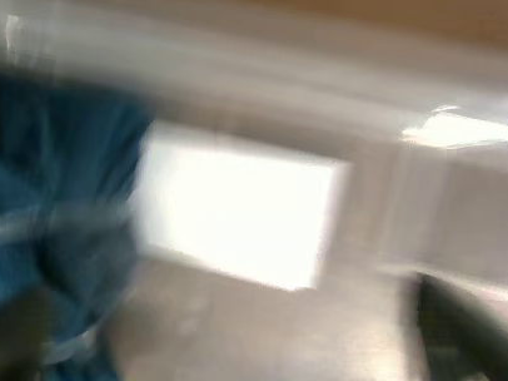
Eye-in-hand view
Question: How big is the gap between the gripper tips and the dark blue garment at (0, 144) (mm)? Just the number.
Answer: 125

